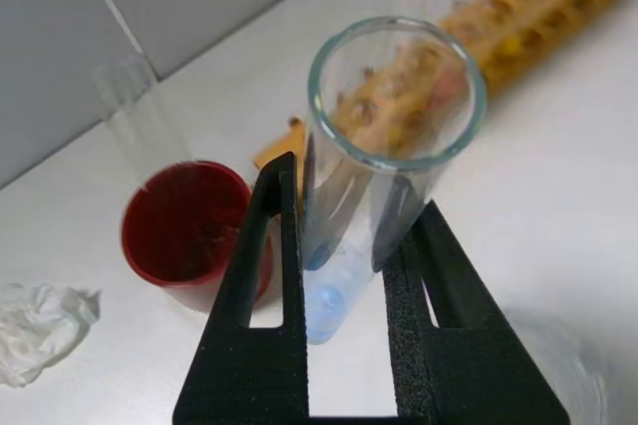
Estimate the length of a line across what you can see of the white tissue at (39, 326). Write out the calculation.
Actual size ≈ 6.1 cm
Endpoints: (39, 286), (41, 370)
Size in pixels = sqrt((41 - 39)^2 + (370 - 286)^2) = 84 px
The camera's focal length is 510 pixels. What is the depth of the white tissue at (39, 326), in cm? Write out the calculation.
Distance from the camera = focal length * actual size / size in pixels = 510 * 6.1 / 84 = 37.0 cm
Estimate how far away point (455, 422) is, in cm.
6.6
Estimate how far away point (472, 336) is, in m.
0.078
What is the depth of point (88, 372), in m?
0.365
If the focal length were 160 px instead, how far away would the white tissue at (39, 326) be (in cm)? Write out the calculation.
Distance from the camera = focal length * actual size / size in pixels = 160 * 6.1 / 84 = 11.6 cm
